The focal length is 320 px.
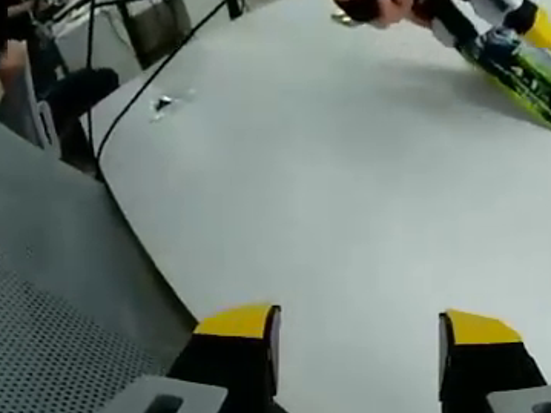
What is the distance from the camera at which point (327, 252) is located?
200 mm

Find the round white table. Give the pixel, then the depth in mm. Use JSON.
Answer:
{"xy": [450, 192], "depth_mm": 199}

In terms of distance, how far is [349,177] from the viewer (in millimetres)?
232

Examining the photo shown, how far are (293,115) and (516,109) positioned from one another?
214 millimetres

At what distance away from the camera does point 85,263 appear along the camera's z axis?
0.22 metres

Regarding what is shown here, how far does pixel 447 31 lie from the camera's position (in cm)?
22.1

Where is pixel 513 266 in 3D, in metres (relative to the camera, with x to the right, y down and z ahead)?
(0.138, 0.042, 0.154)

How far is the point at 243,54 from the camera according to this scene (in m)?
0.41

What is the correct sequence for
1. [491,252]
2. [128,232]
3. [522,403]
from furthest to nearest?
1. [128,232]
2. [491,252]
3. [522,403]

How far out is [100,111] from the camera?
0.43 m

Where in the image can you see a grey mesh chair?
(5, 300)

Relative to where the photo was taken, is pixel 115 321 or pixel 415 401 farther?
pixel 115 321

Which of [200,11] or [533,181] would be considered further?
[200,11]

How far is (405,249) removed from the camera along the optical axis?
0.608ft

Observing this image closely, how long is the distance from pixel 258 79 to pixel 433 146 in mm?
218

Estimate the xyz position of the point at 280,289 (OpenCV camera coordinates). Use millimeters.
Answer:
(1, 50, 193)

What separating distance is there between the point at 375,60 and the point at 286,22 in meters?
0.21

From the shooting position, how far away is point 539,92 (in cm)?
21.2

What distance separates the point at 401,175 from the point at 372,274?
8.0cm
